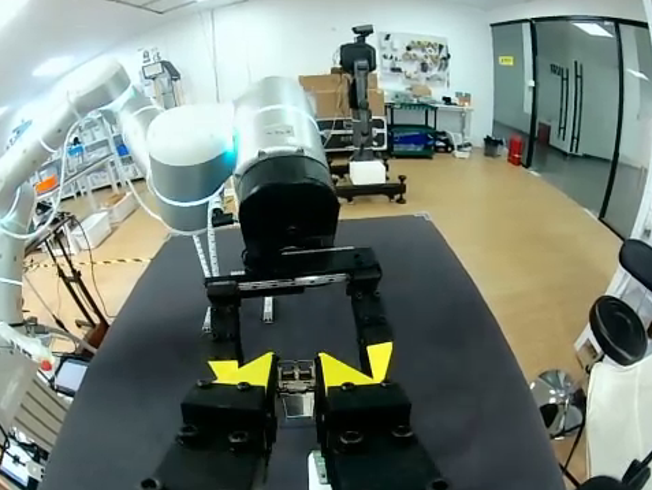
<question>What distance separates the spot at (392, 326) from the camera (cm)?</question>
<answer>41.7 cm</answer>
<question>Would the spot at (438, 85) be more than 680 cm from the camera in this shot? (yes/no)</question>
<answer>no</answer>
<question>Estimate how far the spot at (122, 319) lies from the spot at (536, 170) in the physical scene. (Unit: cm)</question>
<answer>448.5 cm</answer>
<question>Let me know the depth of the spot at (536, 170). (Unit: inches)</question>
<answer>124.5 in</answer>
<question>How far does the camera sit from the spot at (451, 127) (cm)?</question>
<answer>375.3 cm</answer>
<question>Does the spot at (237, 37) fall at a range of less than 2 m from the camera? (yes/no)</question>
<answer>no</answer>
